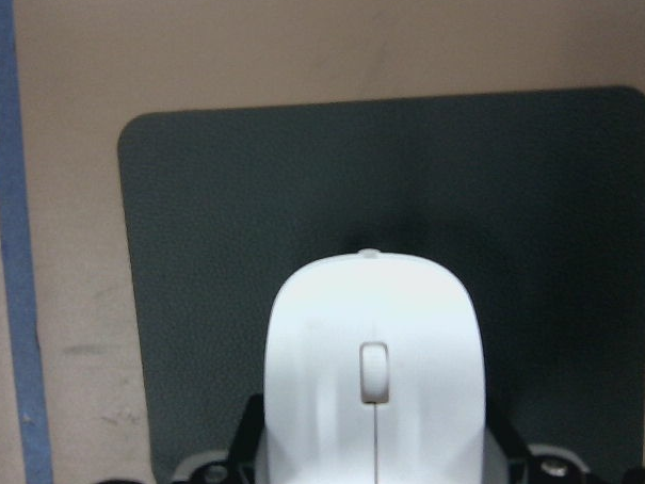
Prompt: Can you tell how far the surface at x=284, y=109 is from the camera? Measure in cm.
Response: ~15.1 cm

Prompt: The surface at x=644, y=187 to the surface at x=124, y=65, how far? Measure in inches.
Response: ~6.5 in

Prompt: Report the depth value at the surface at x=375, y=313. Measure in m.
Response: ~0.128 m

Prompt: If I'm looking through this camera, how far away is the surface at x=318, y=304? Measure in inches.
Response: ~5.1 in

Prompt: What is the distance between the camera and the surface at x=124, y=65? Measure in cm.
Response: ~15.2 cm

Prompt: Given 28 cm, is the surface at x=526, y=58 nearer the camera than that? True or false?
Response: True

